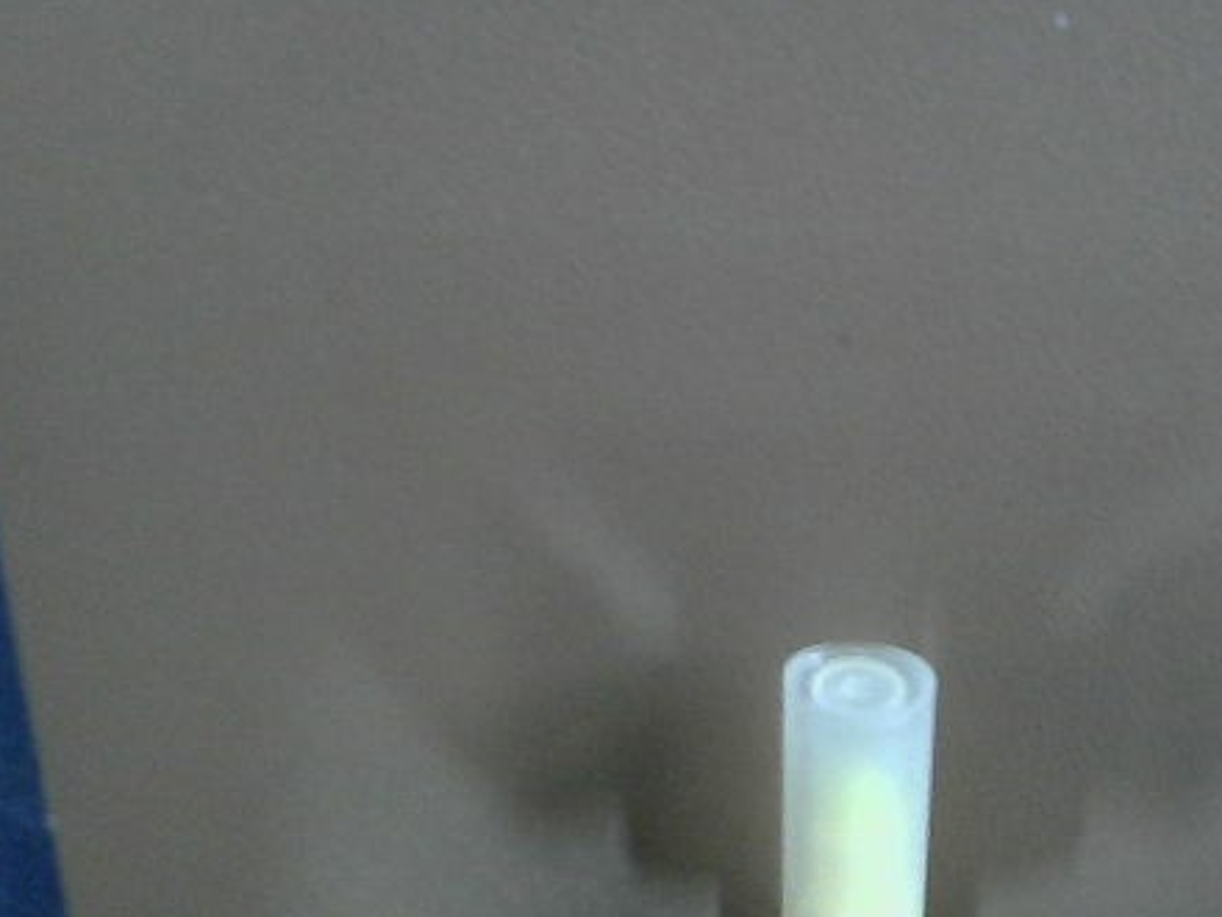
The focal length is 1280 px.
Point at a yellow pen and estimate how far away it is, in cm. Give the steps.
Location: (856, 851)
Endpoints: (781, 829), (928, 829)
Size in pixels = 928 - 781 = 147 px
True size ~ 1.6 cm
Distance from the camera = focal length * true size / size in pixels = 1280 * 1.6 / 147 = 13.9 cm
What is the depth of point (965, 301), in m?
0.13
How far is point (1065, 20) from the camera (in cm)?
12.6
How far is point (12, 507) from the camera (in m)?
0.14
